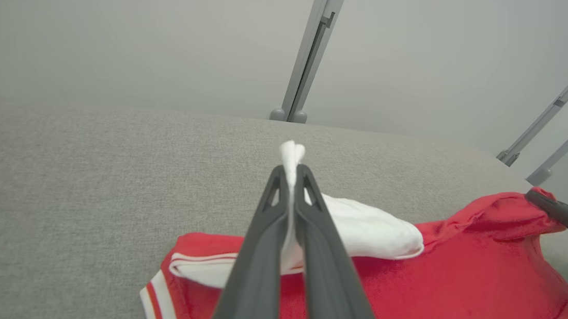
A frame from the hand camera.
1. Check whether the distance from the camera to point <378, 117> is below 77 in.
Yep
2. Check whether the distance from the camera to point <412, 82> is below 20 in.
Nope
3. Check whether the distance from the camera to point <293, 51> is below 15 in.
Nope
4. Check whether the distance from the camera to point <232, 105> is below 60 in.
Yep
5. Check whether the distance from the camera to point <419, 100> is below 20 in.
Nope
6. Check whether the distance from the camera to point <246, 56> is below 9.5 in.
Nope
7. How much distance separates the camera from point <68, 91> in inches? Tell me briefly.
The depth is 21.5 in.
